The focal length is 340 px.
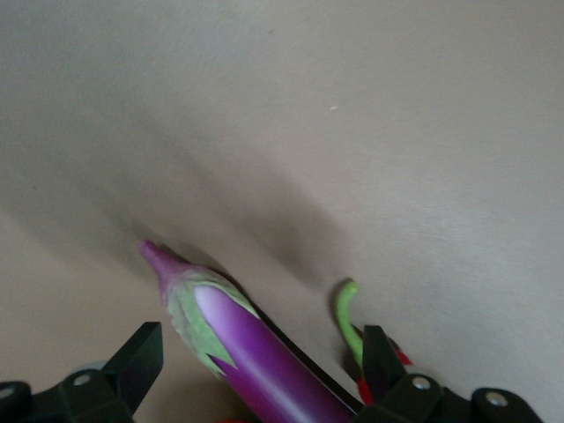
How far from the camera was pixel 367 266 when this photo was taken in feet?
0.625

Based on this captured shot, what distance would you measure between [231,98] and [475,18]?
0.406 ft

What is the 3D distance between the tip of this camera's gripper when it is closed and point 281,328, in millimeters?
38

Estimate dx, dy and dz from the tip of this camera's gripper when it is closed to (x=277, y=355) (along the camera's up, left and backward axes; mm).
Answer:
(-7, -7, -5)

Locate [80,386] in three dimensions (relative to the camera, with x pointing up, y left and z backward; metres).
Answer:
(-0.051, 0.061, -0.101)

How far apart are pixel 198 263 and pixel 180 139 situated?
0.227 feet

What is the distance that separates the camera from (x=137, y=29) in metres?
0.168

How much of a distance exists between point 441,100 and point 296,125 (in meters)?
0.074

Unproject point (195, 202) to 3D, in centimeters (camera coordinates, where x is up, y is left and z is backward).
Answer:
(0.7, 4.9, -18.6)

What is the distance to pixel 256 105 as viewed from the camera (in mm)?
174

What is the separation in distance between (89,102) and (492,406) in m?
0.211

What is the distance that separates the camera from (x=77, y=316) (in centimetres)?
20.3

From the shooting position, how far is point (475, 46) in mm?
164

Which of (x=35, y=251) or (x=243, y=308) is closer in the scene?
(x=243, y=308)

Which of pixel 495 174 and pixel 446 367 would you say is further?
pixel 446 367

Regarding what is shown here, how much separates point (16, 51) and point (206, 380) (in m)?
0.208

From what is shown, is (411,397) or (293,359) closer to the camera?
(411,397)

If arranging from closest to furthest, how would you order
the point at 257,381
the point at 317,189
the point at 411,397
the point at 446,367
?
the point at 411,397, the point at 257,381, the point at 317,189, the point at 446,367

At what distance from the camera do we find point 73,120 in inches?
7.03

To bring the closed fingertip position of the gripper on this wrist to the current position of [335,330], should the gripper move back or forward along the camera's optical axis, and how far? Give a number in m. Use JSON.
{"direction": "forward", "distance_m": 0.036}

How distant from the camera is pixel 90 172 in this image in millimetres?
184

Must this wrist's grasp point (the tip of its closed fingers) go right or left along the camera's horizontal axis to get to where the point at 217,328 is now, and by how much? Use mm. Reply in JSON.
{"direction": "left", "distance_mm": 21}

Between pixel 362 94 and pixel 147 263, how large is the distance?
14.9 cm

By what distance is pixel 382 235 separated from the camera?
186mm

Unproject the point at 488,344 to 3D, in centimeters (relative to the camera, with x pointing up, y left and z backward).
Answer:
(-7.5, -11.9, -19.8)

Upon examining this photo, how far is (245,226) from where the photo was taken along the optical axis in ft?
0.617

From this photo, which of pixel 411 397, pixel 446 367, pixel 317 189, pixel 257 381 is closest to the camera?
pixel 411 397
